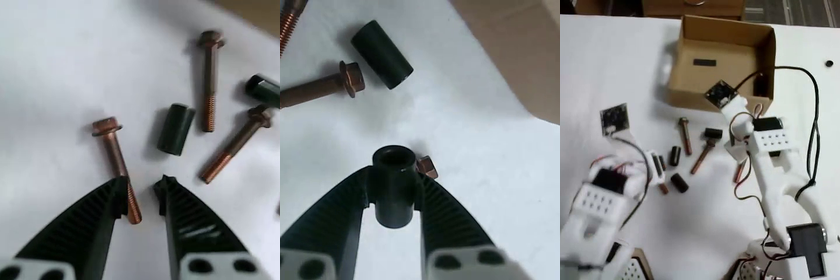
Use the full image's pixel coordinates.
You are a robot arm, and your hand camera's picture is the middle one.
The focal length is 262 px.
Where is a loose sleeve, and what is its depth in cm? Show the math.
Location: (381, 54)
Endpoints: (361, 28), (403, 80)
Apparent size = √((403 − 361)² + (80 − 28)²) = 67 px
True size ≈ 3.3 cm
Distance from the camera = focal length × true size / apparent size = 262 × 3.3 / 67 = 12.9 cm
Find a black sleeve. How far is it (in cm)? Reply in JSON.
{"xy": [393, 185], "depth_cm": 11.2}
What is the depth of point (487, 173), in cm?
17.3
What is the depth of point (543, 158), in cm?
17.6
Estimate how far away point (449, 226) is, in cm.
9.2
